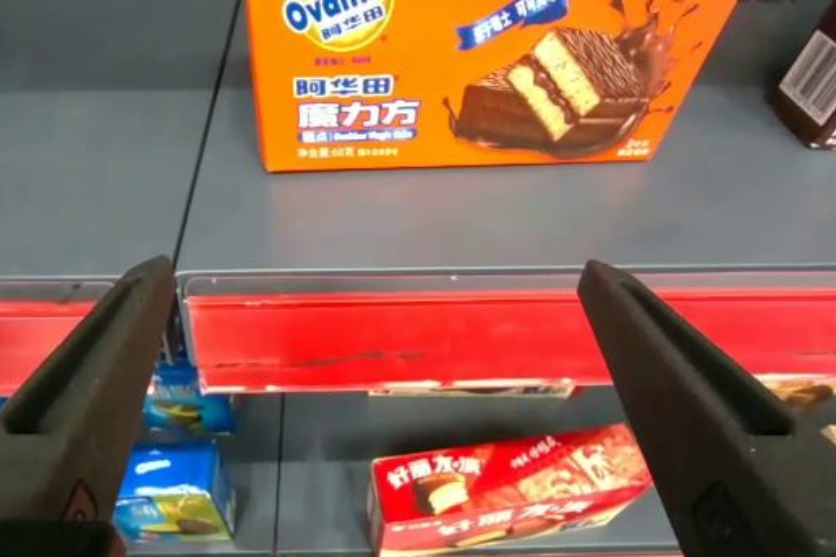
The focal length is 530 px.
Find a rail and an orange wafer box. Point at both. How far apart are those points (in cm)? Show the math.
Rail: pixel (475, 332), depth ≈ 20.8 cm
Orange wafer box: pixel (475, 81), depth ≈ 21.3 cm
Difference across the image ≈ 10.0 cm
Depth difference = 21.3 - 20.8 = 0.5 cm
Distance = √(difference across the image² + depth difference²) = √(10.0² + 0.5²) = 10.0 cm
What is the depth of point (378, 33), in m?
0.196
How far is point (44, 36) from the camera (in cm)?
32.0
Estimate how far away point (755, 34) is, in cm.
31.4
